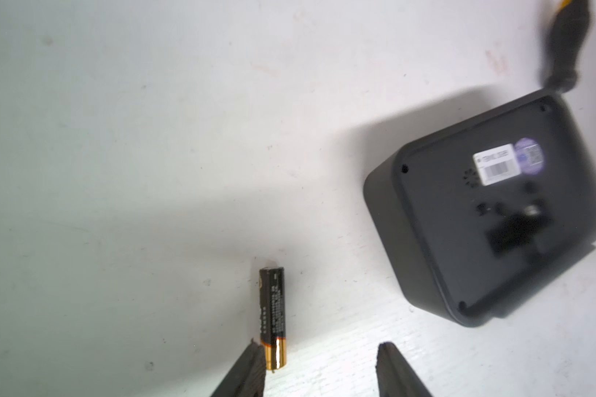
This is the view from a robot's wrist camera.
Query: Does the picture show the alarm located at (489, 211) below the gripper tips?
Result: No.
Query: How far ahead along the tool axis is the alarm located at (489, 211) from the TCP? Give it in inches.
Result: 2.7 in or so.
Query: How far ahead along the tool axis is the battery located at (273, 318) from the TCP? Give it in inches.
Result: 1.2 in or so.
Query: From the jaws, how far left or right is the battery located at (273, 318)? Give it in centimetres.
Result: That's 2.7 cm to the left.
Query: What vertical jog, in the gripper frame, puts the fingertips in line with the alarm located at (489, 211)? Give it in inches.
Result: You'd move 1.0 in up.
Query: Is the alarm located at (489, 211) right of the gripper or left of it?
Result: Right!
